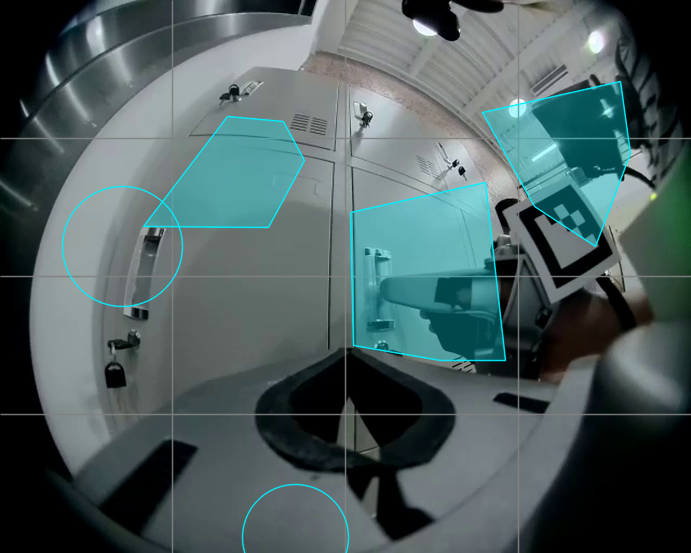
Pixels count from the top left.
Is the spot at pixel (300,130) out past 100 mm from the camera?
yes

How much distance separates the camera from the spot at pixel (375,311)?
202 mm

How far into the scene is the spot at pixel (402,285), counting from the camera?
163 mm

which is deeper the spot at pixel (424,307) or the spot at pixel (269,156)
the spot at pixel (269,156)

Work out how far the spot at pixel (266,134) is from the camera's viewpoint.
206 mm

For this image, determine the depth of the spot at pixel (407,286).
159 mm

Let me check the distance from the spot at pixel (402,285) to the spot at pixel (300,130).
318 mm

